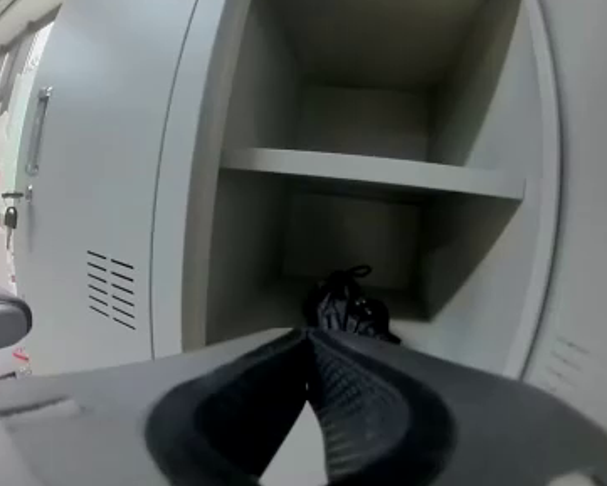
> What's the depth of the locker at pixel (358,174) in this frame? Report lengths in centimeters. Return JSON.
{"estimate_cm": 19.8}
> What is the distance between the camera and point (411,290)? Report lengths in centimeters. Return JSON.
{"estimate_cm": 53.1}
> What's the depth to point (268,81)? Report lengths in centimeters. Return JSON.
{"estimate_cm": 29.9}
> Distance between point (411,290) and the locker at pixel (358,174) please
Report lengths in centimeters. Return JSON.
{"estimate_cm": 41.5}
> what depth is point (348,125) at
Report lengths in centimeters. Return JSON.
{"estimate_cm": 52.1}
> In this picture, how far from the camera is point (459,322)? Report lengths in centimeters. Return JSON.
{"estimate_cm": 28.4}
